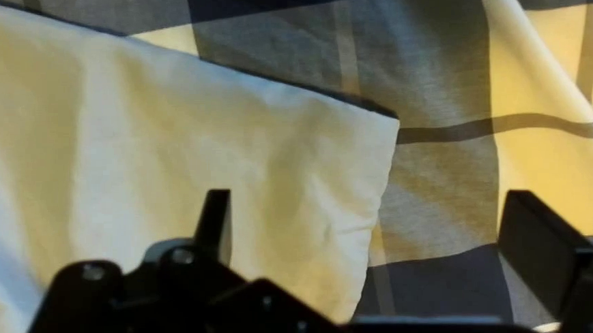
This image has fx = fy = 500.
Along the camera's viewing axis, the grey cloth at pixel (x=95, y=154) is 28.2 cm out.
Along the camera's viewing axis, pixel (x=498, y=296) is 31.3 cm out.
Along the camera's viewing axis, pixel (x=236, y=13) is 26.3 cm out.
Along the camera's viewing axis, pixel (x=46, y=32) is 26.1 cm out.
